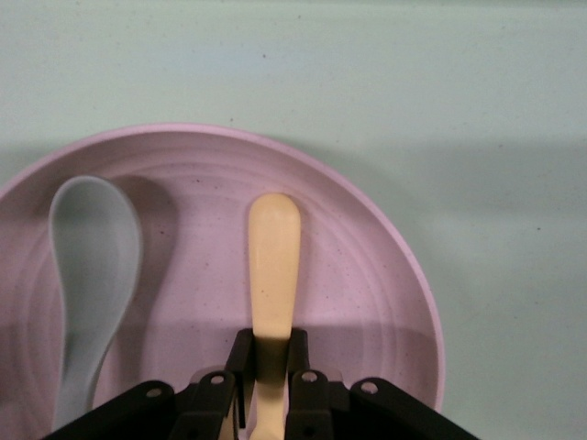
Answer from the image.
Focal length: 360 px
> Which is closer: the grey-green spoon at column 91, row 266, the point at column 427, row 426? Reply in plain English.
It looks like the point at column 427, row 426 is nearer.
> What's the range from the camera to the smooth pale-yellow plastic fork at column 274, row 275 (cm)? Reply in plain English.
I'd say 14.3 centimetres.
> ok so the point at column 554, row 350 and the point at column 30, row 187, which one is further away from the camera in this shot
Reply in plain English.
That would be the point at column 554, row 350.
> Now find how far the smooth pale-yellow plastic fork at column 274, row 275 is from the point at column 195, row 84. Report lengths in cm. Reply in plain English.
About 8.3 centimetres apart.
